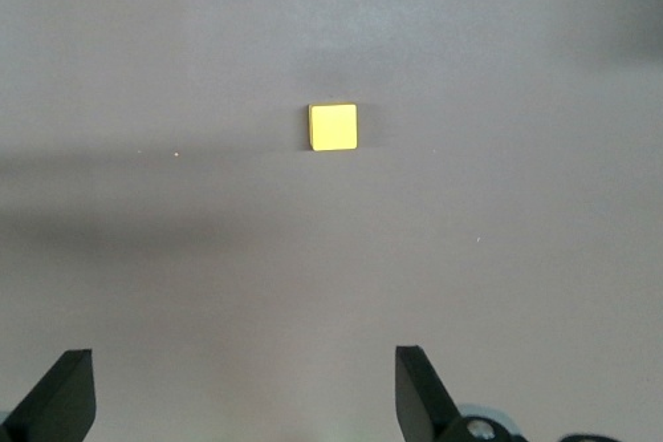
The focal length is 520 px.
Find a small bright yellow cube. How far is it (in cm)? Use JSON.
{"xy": [333, 122], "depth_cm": 57.0}
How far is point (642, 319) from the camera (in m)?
0.669
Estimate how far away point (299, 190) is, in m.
0.636
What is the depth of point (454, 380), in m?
0.687
